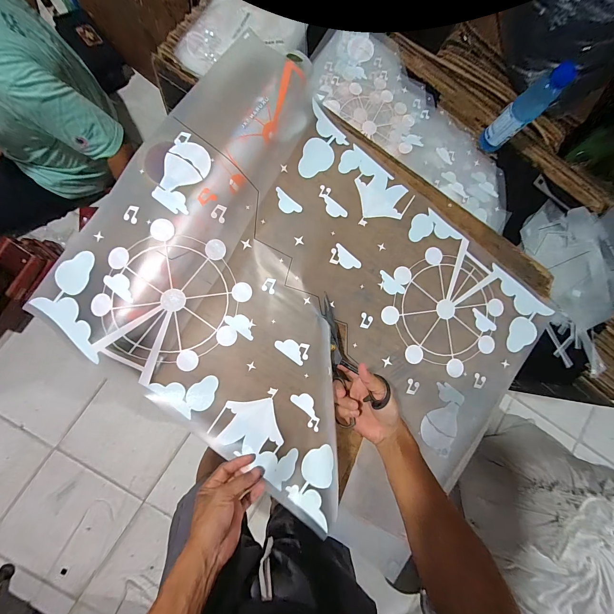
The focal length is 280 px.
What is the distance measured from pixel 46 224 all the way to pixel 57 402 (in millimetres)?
740

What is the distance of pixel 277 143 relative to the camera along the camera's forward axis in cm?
49.9

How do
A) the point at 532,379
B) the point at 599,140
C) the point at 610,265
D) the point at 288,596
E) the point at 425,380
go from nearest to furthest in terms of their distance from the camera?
the point at 288,596
the point at 425,380
the point at 610,265
the point at 532,379
the point at 599,140

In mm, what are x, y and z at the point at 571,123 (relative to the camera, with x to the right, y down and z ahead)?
(821, -568, 867)

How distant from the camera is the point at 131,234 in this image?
43.7 centimetres

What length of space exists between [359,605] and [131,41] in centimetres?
213.3

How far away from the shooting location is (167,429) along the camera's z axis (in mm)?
1140

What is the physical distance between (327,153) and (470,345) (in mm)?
461

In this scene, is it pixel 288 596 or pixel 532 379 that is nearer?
pixel 288 596

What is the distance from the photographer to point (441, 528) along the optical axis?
0.335 metres

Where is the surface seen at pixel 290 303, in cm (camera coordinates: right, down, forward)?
(-2.9, -0.6, 49.6)

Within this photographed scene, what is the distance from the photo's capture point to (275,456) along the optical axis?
0.446 meters

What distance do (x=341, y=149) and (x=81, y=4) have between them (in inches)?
61.60

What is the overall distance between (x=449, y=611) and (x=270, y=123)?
0.706 m

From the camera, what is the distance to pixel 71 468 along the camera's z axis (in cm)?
110.3

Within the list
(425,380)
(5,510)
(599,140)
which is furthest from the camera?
(599,140)

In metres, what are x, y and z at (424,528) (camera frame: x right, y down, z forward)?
(0.146, 0.274, 0.346)

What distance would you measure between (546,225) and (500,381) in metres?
0.518

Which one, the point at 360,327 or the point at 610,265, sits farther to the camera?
the point at 610,265

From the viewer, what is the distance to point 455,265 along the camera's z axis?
0.550 m

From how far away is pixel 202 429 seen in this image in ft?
1.489

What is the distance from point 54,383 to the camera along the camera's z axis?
113.4cm
